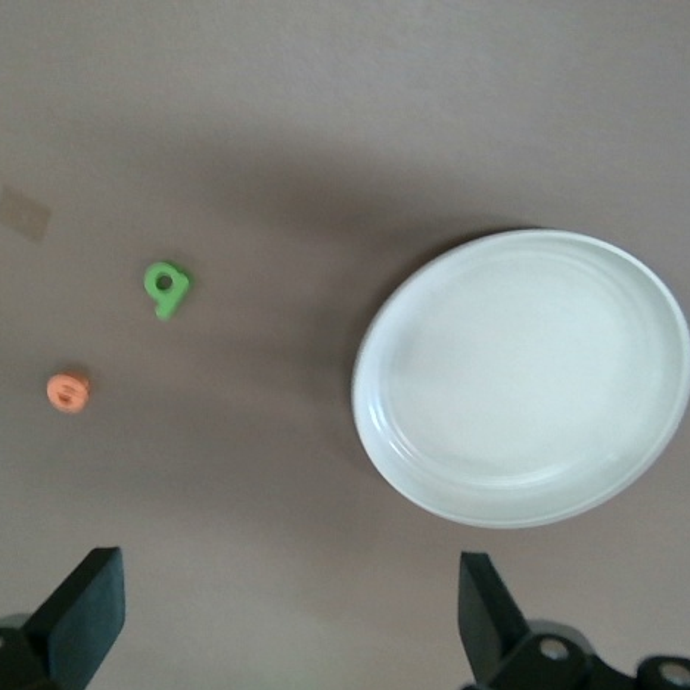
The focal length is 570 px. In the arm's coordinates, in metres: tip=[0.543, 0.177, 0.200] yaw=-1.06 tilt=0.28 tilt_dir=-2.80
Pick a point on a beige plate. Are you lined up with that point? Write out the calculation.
Beige plate: pixel (525, 378)
Spot straight below the gripper: (328, 324)
Offset right in the image ≈ 0.124 m
Offset up in the image ≈ -0.034 m
Image right, in the arm's axes = (cos(yaw), sin(yaw)) = (cos(-1.06), sin(-1.06)) = (0.489, -0.872)
Image up, in the arm's axes = (-sin(yaw), cos(yaw)) = (0.872, 0.489)
Move = offset right × image right + offset up × image up = 0.124 × (0.489, -0.872) + (-0.034) × (0.872, 0.489) = (0.031, -0.125) m
New position = tip + move = (0.543, 0.177) + (0.031, -0.125) = (0.574, 0.052) m
Distance to move = √(0.031² + (-0.125)²) = 0.129 m
Lined up (within 0.02 m)? 0.129 ≥ 0.02, so no
